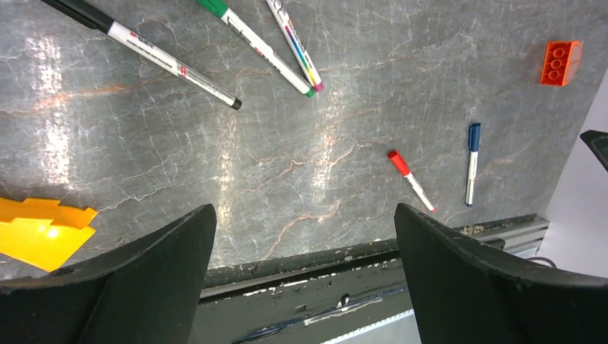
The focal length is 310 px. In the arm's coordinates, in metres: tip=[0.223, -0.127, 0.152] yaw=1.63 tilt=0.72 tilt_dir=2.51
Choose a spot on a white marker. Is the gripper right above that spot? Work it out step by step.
White marker: pixel (282, 17)
Spot straight below the gripper: (224, 145)
Gap right in the picture ≈ 0.052 m
Gap up in the picture ≈ 0.102 m
Picture right, in the arm's axes = (cos(yaw), sin(yaw)) = (cos(1.63), sin(1.63)) = (-0.059, 0.998)
Picture up, in the arm's axes = (-sin(yaw), cos(yaw)) = (-0.998, -0.059)
Move = gap right × picture right + gap up × picture up = 0.052 × (-0.059, 0.998) + 0.102 × (-0.998, -0.059) = (-0.105, 0.046) m
Target = tip + move = (0.223, -0.127) + (-0.105, 0.046) = (0.118, -0.081) m
Length of the move = √((-0.105)² + 0.046²) = 0.115 m
Lined up (within 0.02 m)? 0.115 ≥ 0.02, so no
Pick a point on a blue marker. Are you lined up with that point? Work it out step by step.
Blue marker: pixel (475, 127)
Spot straight below the gripper: (224, 145)
Gap right in the picture ≈ 0.350 m
Gap up in the picture ≈ -0.018 m, after correcting for the viewing angle (in raw pixels, the point is above the landing spot)
Picture right, in the arm's axes = (cos(yaw), sin(yaw)) = (cos(1.63), sin(1.63)) = (-0.059, 0.998)
Picture up, in the arm's axes = (-sin(yaw), cos(yaw)) = (-0.998, -0.059)
Move = gap right × picture right + gap up × picture up = 0.350 × (-0.059, 0.998) + (-0.018) × (-0.998, -0.059) = (-0.003, 0.350) m
Target = tip + move = (0.223, -0.127) + (-0.003, 0.350) = (0.220, 0.223) m
Length of the move = √((-0.003)² + 0.350²) = 0.350 m
Lined up (within 0.02 m)? 0.350 ≥ 0.02, so no
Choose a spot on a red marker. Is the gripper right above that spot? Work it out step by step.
Red marker: pixel (396, 158)
Spot straight below the gripper: (224, 145)
Gap right in the picture ≈ 0.200 m
Gap up in the picture ≈ -0.040 m
Picture right, in the arm's axes = (cos(yaw), sin(yaw)) = (cos(1.63), sin(1.63)) = (-0.059, 0.998)
Picture up, in the arm's axes = (-sin(yaw), cos(yaw)) = (-0.998, -0.059)
Move = gap right × picture right + gap up × picture up = 0.200 × (-0.059, 0.998) + (-0.040) × (-0.998, -0.059) = (0.028, 0.202) m
Target = tip + move = (0.223, -0.127) + (0.028, 0.202) = (0.251, 0.075) m
Length of the move = √(0.028² + 0.202²) = 0.204 m
Lined up (within 0.02 m)? 0.204 ≥ 0.02, so no
